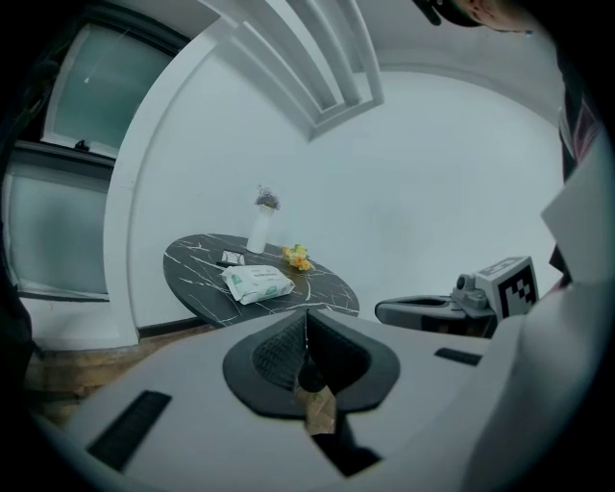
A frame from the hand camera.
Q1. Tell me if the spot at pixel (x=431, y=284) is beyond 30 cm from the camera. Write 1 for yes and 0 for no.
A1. 1

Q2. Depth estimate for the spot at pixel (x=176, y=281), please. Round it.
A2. about 27 cm

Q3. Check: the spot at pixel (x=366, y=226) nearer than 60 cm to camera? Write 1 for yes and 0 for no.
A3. 0

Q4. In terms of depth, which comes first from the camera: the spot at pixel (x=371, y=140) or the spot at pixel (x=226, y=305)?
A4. the spot at pixel (x=226, y=305)

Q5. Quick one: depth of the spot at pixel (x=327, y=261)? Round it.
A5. about 93 cm

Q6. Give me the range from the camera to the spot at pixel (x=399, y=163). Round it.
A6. about 72 cm

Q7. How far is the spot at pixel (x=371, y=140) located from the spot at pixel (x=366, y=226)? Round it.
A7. about 60 cm

